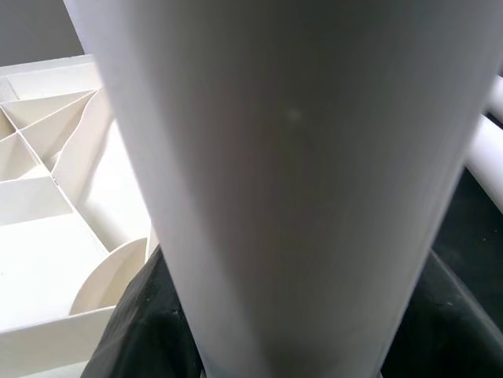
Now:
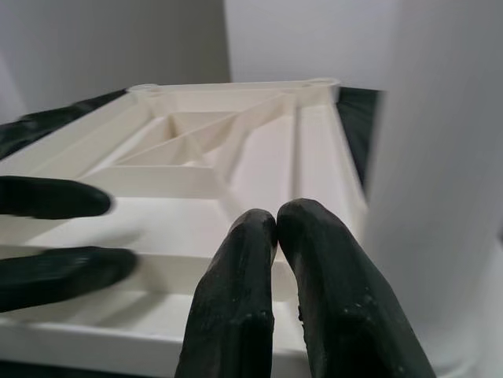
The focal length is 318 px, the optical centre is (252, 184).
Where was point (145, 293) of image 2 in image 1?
out of view
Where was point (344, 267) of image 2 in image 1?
on the gripper
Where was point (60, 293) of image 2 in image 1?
out of view
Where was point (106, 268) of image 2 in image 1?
out of view
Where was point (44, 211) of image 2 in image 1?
out of view
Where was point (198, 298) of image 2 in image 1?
on the gripper
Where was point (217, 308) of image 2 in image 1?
on the gripper
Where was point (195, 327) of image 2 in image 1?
on the gripper
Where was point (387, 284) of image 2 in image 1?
on the gripper
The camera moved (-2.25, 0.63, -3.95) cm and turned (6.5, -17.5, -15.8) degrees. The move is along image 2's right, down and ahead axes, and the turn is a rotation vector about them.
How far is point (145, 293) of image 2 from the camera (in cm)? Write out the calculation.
Same point in image 1: out of view, so can't triangulate
Estimated depth ≈ 17.0 cm
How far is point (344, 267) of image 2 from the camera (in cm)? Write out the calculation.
Same point in image 1: it moves with the camera, so can't triangulate
Estimated depth ≈ 6.6 cm
